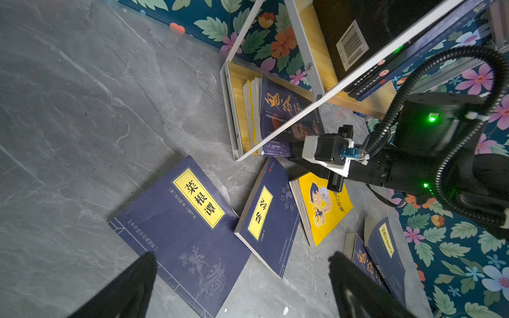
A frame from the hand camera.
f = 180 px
**Question:** If a cord tied at the lens exactly reached the yellow book @ 324,207, would it be too short for the navy book @ 181,221?
**Answer:** no

**Question:** Which direction in the camera image, right or left, would you advise sending the gripper so it ends up nearer the navy book @ 181,221?
**Answer:** left

**Question:** To keep clear of the navy book @ 181,221, which way should the gripper head, left or right, from the camera's view?
**Answer:** right

**Question:** With only the camera's flash lighting them and equally reflective surfaces, which should I tell someone will look dimmer, the yellow book @ 324,207 or the navy book @ 181,221?
**Answer:** the yellow book

